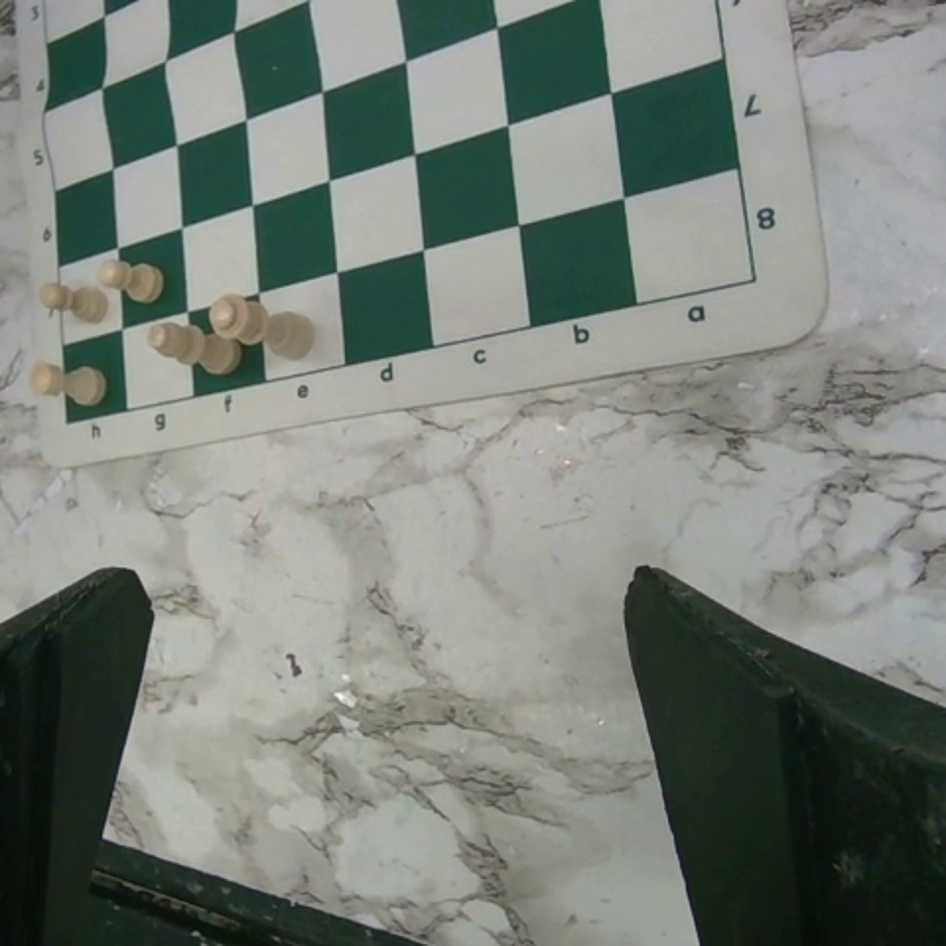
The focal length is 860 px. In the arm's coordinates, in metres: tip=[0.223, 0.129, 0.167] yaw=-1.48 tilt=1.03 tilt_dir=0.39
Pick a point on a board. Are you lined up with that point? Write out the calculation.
Board: at (485, 178)
Going straight down, the gripper lands at: (600, 571)
Offset right in the image ≈ -0.036 m
Offset up in the image ≈ 0.141 m
Image right, in the arm's axes = (cos(yaw), sin(yaw)) = (cos(-1.48), sin(-1.48)) = (0.091, -0.996)
Image up, in the arm's axes = (-sin(yaw), cos(yaw)) = (0.996, 0.091)
Move = offset right × image right + offset up × image up = -0.036 × (0.091, -0.996) + 0.141 × (0.996, 0.091) = (0.137, 0.049) m
Goal = tip + move = (0.223, 0.129) + (0.137, 0.049) = (0.360, 0.178) m
Length of the move = √(0.137² + 0.049²) = 0.145 m
Lined up (within 0.02 m)? 0.145 ≥ 0.02, so no
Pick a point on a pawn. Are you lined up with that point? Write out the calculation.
Pawn: at (73, 300)
Going straight down, the gripper lands at: (600, 571)
Offset right in the image ≈ -0.224 m
Offset up in the image ≈ 0.118 m
Image right, in the arm's axes = (cos(yaw), sin(yaw)) = (cos(-1.48), sin(-1.48)) = (0.091, -0.996)
Image up, in the arm's axes = (-sin(yaw), cos(yaw)) = (0.996, 0.091)
Move = offset right × image right + offset up × image up = -0.224 × (0.091, -0.996) + 0.118 × (0.996, 0.091) = (0.097, 0.234) m
Goal = tip + move = (0.223, 0.129) + (0.097, 0.234) = (0.320, 0.363) m
Length of the move = √(0.097² + 0.234²) = 0.253 m
Lined up (within 0.02 m)? 0.253 ≥ 0.02, so no
